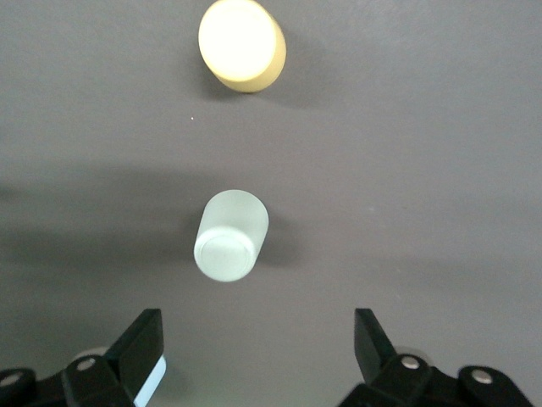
camera-to-pale mint plastic cup located at column 231, row 236 distance: 277 millimetres
farther item, pixel column 184, row 250 vs pixel column 298, row 91: pixel column 184, row 250
proximity winner pixel column 511, row 338 vs pixel column 406, row 50: pixel column 406, row 50
which nearer pixel column 416, row 147 vs pixel column 169, row 364: pixel column 416, row 147
distance camera to pixel column 130, row 351: 121 millimetres
